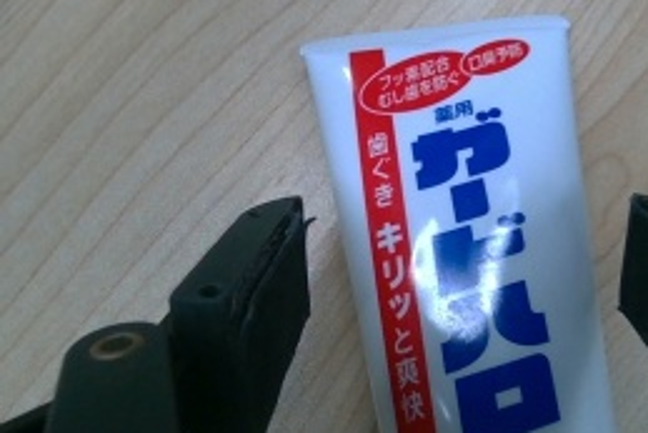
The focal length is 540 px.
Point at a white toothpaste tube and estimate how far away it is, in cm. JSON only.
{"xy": [444, 98], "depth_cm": 11.3}
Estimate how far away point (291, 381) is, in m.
0.122
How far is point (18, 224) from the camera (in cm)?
12.5
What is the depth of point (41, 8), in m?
0.130
